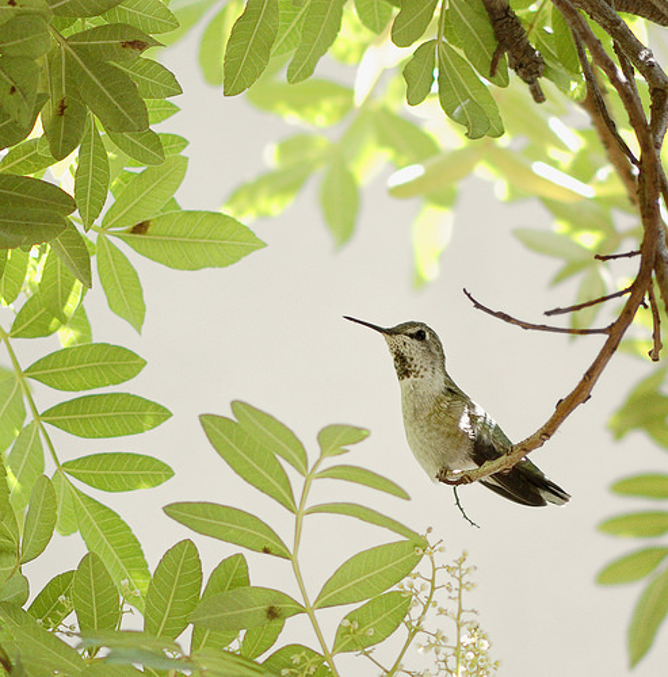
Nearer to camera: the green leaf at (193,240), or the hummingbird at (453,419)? The green leaf.
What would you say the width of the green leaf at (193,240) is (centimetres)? 1.8 centimetres.
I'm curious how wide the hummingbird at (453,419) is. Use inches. 1.1 inches.
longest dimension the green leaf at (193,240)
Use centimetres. 4.5 centimetres.
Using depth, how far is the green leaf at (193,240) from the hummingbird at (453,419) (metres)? 0.132 metres.
